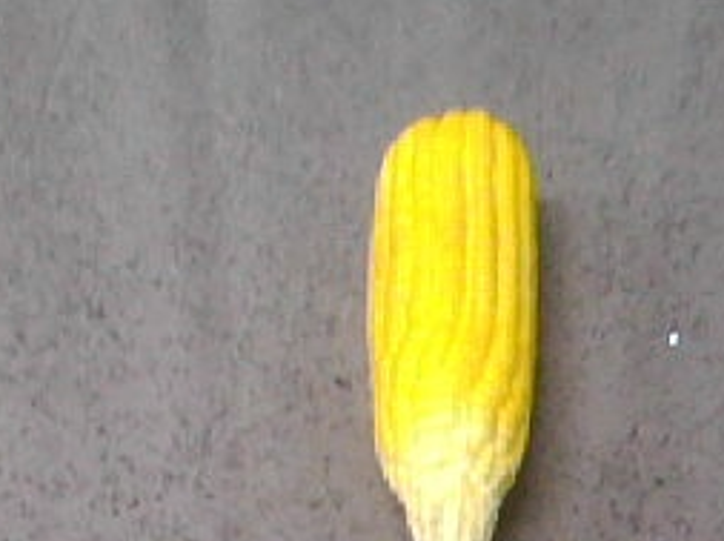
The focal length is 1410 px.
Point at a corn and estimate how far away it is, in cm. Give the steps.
Position in the image: (453, 267)
Endpoints: (370, 346), (536, 346)
Size in the image = 536 − 370 = 166 px
Physical size ≈ 4.6 cm
Depth = focal length × physical size ÷ size in the image = 1410 × 4.6 ÷ 166 = 39.1 cm
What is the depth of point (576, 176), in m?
0.505
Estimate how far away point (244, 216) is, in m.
0.491
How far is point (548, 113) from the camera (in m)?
0.534
